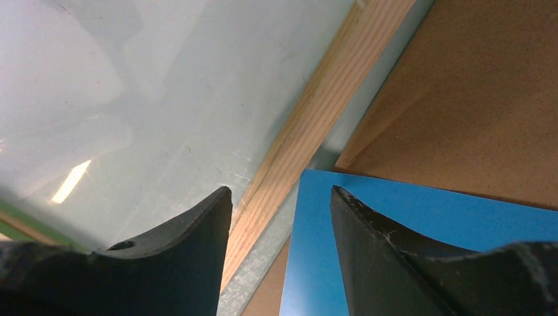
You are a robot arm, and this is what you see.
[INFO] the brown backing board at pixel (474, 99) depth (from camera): 129mm.
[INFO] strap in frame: No.
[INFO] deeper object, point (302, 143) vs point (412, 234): Point (302, 143).
